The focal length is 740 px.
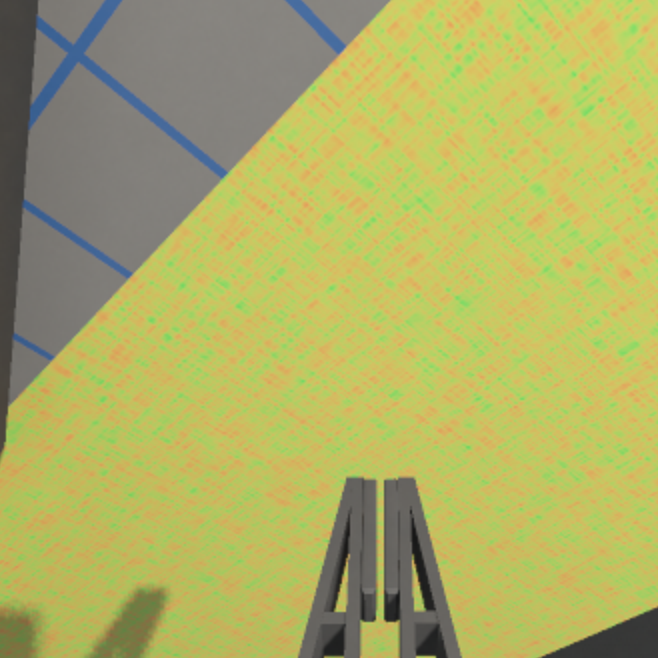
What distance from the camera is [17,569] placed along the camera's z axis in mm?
307

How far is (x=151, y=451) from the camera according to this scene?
0.845ft

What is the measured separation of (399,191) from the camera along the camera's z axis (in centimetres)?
19.0

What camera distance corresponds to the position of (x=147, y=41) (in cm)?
17.2

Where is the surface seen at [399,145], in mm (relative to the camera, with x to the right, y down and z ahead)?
(17, -45, 183)

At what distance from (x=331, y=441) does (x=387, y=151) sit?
10.5 cm

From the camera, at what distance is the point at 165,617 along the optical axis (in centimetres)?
32.6

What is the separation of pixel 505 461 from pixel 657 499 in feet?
0.205

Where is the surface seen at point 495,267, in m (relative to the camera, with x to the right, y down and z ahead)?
(0.046, -0.017, 0.202)

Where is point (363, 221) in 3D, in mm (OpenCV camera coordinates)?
(9, -28, 196)

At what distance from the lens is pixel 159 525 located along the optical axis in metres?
0.284

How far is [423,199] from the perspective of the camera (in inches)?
7.52

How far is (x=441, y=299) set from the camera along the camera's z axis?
0.689 ft

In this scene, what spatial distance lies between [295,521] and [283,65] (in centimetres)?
16.9

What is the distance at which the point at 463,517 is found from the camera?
0.890 ft
